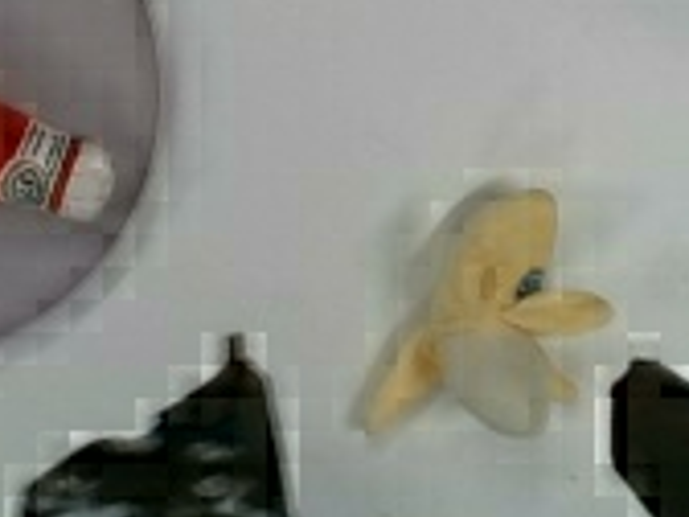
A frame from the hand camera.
Is it the case that the spot at x=190, y=478 lies farther from the camera than the banana at x=481, y=313?
A) Yes B) No
=> B
Tell me if the spot at x=502, y=359 is nearer to the camera than 300 mm.
A) Yes B) No
=> B
Please report the distance between the lens and the spot at x=186, y=371.
A) 569 mm B) 324 mm
=> A
Distance of the spot at x=55, y=240 from the lens?
A) 1221 mm B) 2684 mm C) 556 mm D) 5899 mm
=> C
Quick one: depth of the spot at x=494, y=359?
A) 232 mm B) 580 mm C) 367 mm D) 147 mm
=> B
